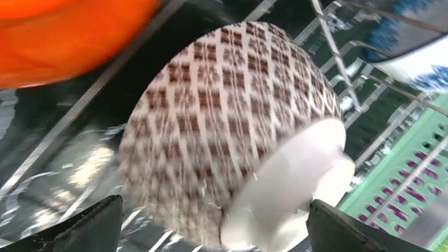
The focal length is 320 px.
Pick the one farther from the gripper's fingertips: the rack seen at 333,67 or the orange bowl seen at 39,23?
the rack

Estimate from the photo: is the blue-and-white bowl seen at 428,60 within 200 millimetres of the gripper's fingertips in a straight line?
yes

